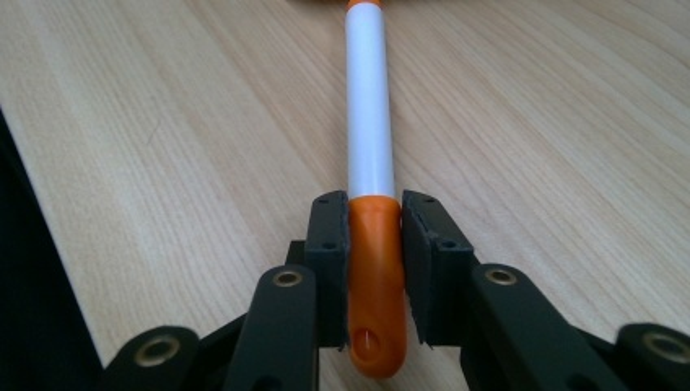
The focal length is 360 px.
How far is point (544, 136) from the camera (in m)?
0.127
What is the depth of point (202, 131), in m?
0.130
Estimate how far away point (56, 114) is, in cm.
13.4
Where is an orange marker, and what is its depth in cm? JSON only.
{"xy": [376, 274], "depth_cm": 8.3}
